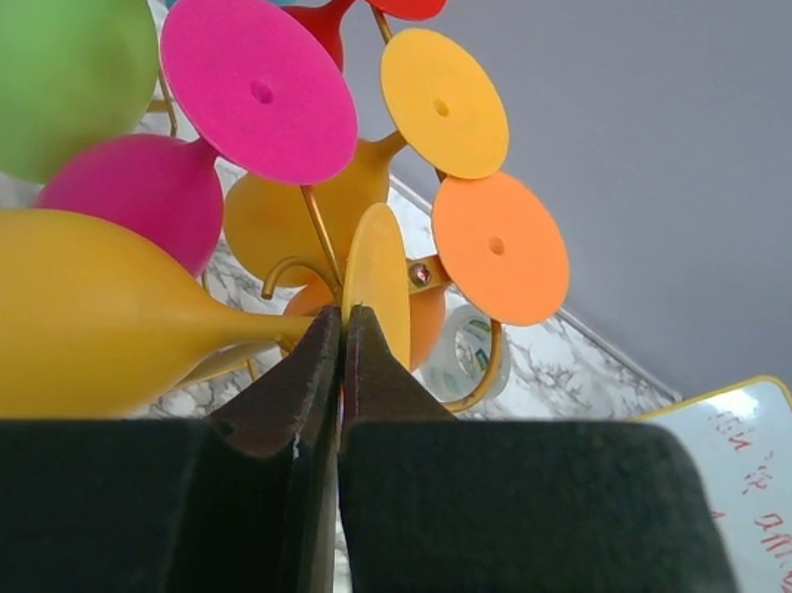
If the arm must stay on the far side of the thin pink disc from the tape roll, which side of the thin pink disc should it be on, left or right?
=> Left
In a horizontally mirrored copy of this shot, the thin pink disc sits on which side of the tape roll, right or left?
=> Right
